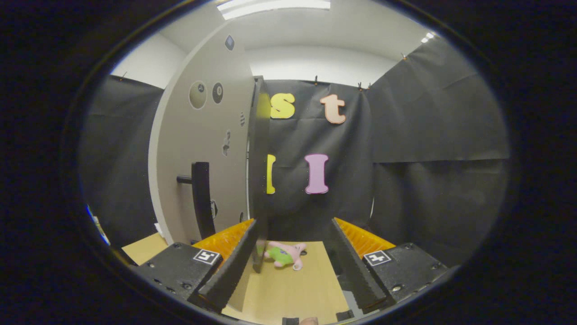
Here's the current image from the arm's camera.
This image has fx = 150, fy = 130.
* **the point at (334, 103) range from camera:** 95.0cm
* **the point at (289, 111) depth:** 95.9cm
* **distance the point at (248, 110) to the point at (336, 189):** 77.6cm
* **depth offset the point at (332, 168) relative to the point at (248, 110):** 52.1cm
* **sensor-to-point at (308, 126) distance:** 96.0cm
* **estimated depth of the point at (336, 189):** 93.4cm
* **camera-to-point at (357, 213) distance:** 89.6cm
* **straight-line distance the point at (332, 168) to the point at (289, 111):** 53.4cm
